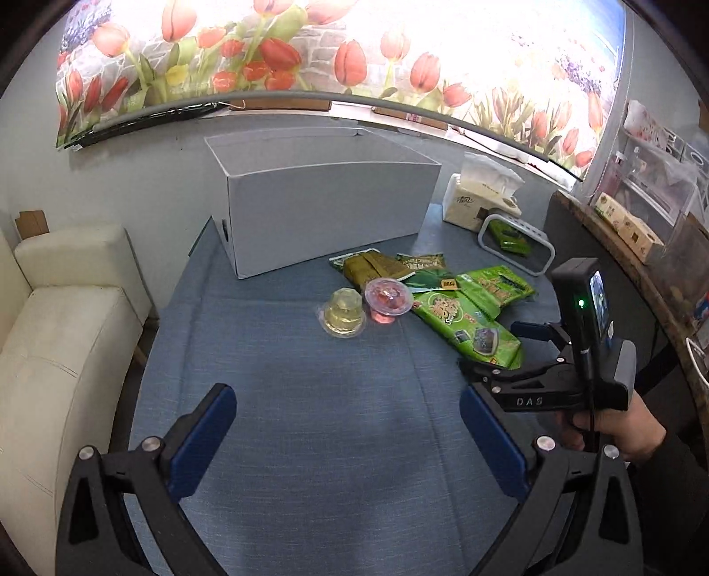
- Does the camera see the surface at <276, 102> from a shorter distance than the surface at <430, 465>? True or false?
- false
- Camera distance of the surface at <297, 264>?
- 316 millimetres or so.
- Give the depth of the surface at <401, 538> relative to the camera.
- It's about 139 millimetres away.
